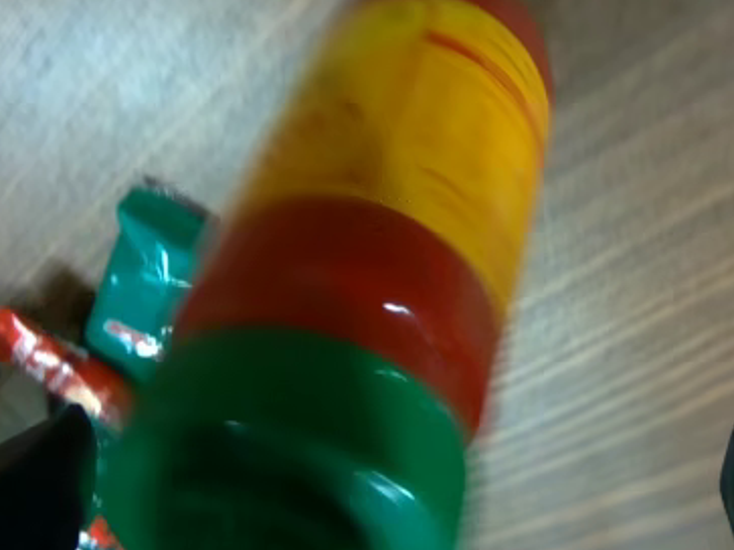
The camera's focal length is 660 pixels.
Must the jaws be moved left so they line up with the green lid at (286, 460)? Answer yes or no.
yes
